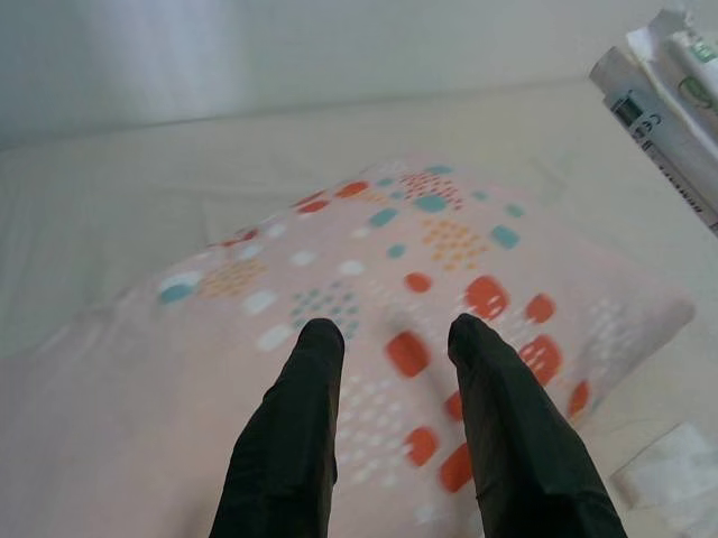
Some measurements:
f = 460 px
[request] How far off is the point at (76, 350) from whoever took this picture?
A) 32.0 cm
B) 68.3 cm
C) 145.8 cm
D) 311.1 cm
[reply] A) 32.0 cm
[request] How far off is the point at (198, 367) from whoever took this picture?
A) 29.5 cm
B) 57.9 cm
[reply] A) 29.5 cm
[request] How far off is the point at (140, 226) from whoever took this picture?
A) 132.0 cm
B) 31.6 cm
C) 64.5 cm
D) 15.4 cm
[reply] C) 64.5 cm
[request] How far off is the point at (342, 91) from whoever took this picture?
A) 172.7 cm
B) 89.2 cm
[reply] B) 89.2 cm
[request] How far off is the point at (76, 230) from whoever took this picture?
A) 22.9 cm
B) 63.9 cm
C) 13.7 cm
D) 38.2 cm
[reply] B) 63.9 cm
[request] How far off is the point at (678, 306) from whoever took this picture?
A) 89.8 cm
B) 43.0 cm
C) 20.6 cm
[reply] B) 43.0 cm
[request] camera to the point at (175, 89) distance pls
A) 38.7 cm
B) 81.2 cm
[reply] B) 81.2 cm
